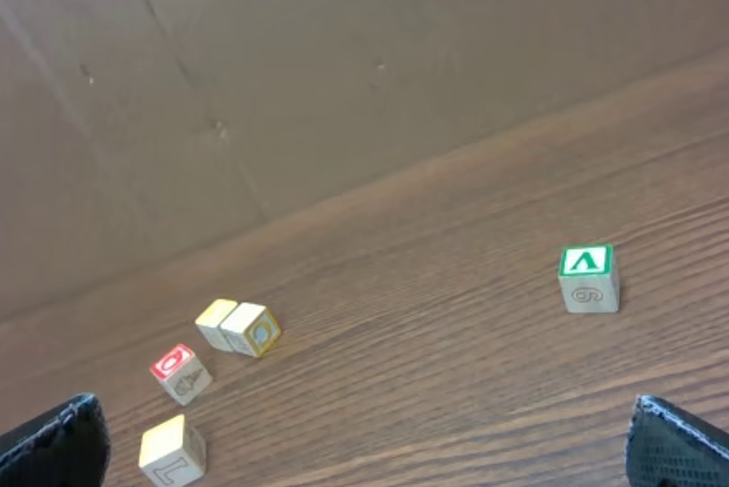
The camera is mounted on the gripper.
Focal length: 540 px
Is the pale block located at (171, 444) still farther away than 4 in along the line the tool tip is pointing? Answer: yes
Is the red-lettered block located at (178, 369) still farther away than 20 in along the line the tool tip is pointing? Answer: no
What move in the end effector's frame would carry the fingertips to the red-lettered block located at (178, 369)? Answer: left: 14.4 cm / down: 19.9 cm / forward: 25.6 cm
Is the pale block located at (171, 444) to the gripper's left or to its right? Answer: left
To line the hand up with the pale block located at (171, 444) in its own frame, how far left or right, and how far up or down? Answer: left: 12.3 cm / down: 19.5 cm
